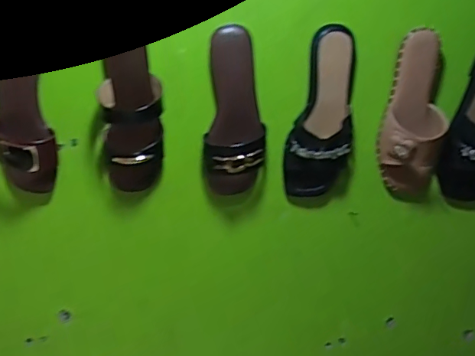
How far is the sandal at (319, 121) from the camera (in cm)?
74.6
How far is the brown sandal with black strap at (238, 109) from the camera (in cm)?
74.0
